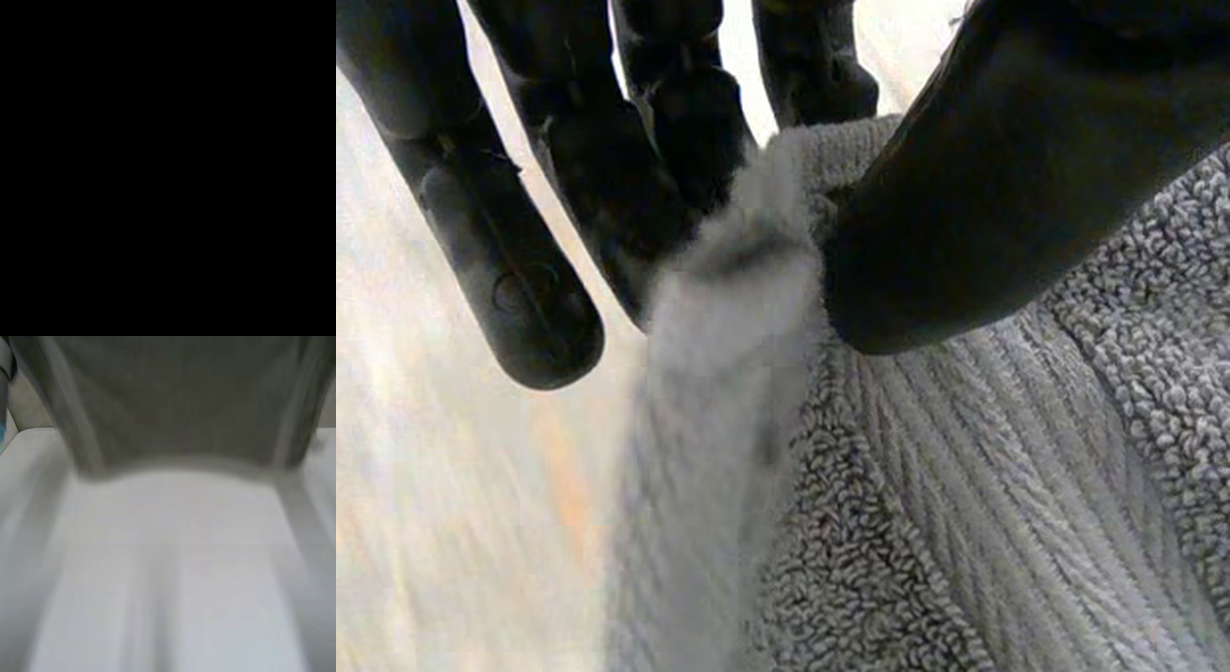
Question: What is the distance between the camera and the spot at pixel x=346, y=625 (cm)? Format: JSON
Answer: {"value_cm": 45.6}

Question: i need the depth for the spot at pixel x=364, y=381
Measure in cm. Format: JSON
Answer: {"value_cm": 52.6}

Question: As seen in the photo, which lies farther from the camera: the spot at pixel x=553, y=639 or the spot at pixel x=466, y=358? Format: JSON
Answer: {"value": "spot at pixel x=466, y=358"}

